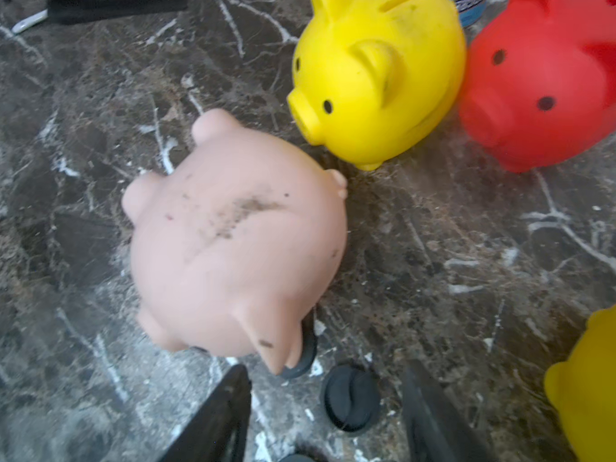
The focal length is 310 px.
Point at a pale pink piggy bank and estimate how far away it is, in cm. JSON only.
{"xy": [240, 235], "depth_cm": 13.2}
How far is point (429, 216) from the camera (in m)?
0.230
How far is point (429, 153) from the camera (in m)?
0.248
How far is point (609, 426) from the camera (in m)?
0.130
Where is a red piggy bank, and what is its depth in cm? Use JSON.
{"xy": [566, 65], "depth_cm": 15.9}
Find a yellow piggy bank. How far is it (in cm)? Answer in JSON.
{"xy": [379, 56], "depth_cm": 14.5}
